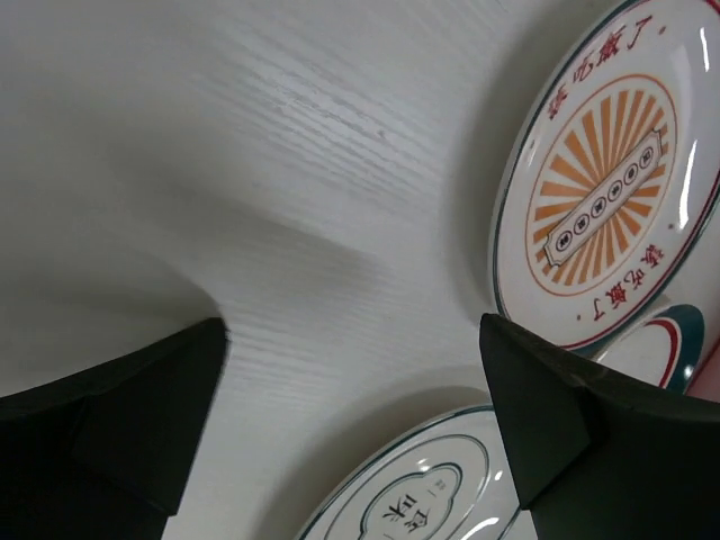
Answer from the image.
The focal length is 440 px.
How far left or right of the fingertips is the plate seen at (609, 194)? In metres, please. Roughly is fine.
right: 0.13 metres

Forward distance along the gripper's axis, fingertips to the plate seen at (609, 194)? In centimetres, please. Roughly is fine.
9 centimetres

